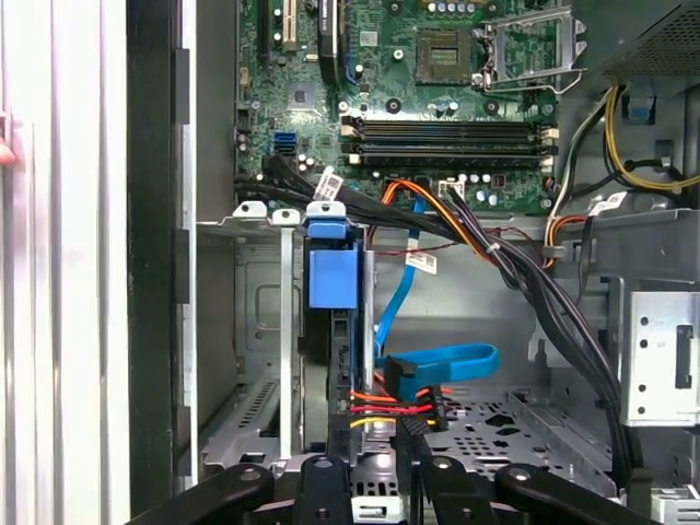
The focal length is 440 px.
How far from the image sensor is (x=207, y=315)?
27.2 centimetres

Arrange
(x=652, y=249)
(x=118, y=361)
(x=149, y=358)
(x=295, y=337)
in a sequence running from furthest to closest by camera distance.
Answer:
(x=118, y=361) > (x=652, y=249) > (x=295, y=337) > (x=149, y=358)

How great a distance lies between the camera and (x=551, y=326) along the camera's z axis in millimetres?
237

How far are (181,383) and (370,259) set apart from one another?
10.1cm

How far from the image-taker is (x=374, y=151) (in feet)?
1.072

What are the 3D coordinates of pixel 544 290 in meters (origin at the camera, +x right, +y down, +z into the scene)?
(0.116, 0.013, 0.254)

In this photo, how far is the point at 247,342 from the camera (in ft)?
1.155

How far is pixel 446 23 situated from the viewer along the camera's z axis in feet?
1.093

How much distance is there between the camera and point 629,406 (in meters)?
0.194

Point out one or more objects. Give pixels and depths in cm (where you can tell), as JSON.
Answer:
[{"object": "disk", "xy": [331, 280], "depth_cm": 19.7}, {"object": "blue flat cable", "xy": [438, 368]}]

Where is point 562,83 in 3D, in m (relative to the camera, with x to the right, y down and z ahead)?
(0.162, -0.139, 0.323)

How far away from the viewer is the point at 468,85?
1.093 feet

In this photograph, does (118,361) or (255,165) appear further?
(118,361)

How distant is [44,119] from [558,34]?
42.0 cm

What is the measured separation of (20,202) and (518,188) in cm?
40.8

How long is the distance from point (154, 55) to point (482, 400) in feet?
1.055

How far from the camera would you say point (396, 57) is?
33.1cm

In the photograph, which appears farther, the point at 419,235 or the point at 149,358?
the point at 419,235
